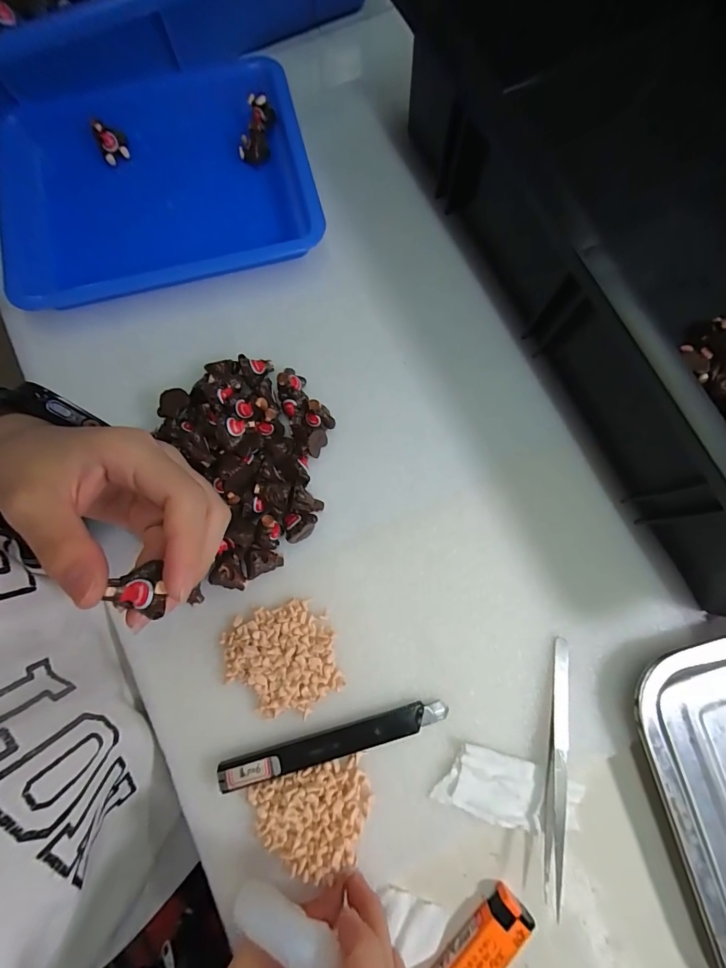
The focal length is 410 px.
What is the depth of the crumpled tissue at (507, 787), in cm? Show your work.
Edges: (435, 784), (578, 828)
Actual size parallel to the image plane ≈ 8.7 cm
Size in pixels = sqrt((578 - 435)^2 + (828 - 784)^2) = 150 px
Distance from the camera = focal length * actual size / size in pixels = 410 * 8.7 / 150 = 23.8 cm
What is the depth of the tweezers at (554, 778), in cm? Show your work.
Edges: (559, 636), (552, 909)
Actual size parallel to the image plane ≈ 16.0 cm
Size in pixels = sqrt((559 - 552)^2 + (909 - 636)^2) = 273 px
Distance from the camera = focal length * actual size / size in pixels = 410 * 16.0 / 273 = 24.0 cm
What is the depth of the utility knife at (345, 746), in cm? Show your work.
Edges: (217, 780), (448, 708)
Actual size parallel to the image plane ≈ 14.0 cm
Size in pixels = sqrt((448 - 217)^2 + (780 - 708)^2) = 242 px
Distance from the camera = focal length * actual size / size in pixels = 410 * 14.0 / 242 = 23.7 cm
